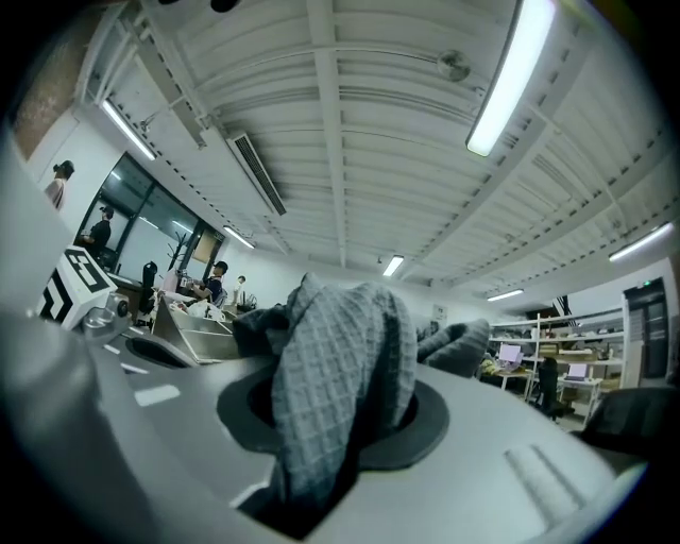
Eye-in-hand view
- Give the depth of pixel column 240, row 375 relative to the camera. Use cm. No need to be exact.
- Roughly 6 cm
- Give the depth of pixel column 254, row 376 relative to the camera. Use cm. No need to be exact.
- Roughly 6 cm
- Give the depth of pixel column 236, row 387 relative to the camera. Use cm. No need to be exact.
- Roughly 5 cm
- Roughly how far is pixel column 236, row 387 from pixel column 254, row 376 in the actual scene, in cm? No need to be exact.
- Roughly 1 cm
